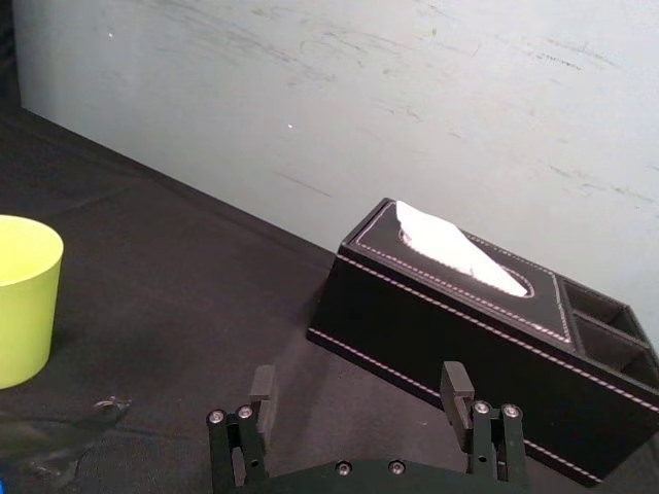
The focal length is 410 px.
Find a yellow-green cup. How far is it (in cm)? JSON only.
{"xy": [22, 300], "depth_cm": 19.7}
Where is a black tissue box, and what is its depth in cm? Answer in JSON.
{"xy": [452, 300], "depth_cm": 27.3}
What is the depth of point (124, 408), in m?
0.239
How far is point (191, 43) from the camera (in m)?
0.715
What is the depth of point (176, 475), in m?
0.217
